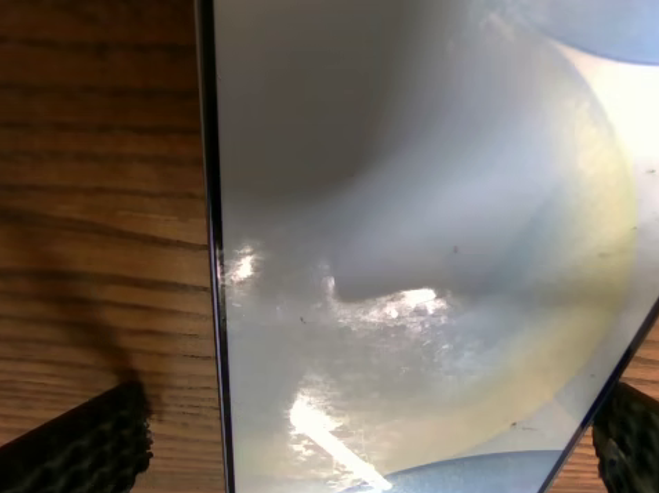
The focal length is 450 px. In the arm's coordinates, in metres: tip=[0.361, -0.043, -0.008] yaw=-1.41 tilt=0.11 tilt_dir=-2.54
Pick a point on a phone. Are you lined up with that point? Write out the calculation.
Phone: pixel (481, 153)
Spot straight below the gripper: (350, 404)
Offset right in the picture ≈ 0.019 m
Offset up in the picture ≈ 0.056 m
Picture right, in the arm's axes = (cos(yaw), sin(yaw)) = (cos(-1.41), sin(-1.41)) = (0.160, -0.987)
Picture up, in the arm's axes = (-sin(yaw), cos(yaw)) = (0.987, 0.160)
Move = offset right * picture right + offset up * picture up = 0.019 * (0.160, -0.987) + 0.056 * (0.987, 0.160) = (0.058, -0.010) m
New position = tip + move = (0.361, -0.043) + (0.058, -0.010) = (0.419, -0.053) m
Length of the move = sqrt(0.058^2 + (-0.010)^2) = 0.059 m
Lined up (within 0.02 m)? 0.059 >= 0.02, so no
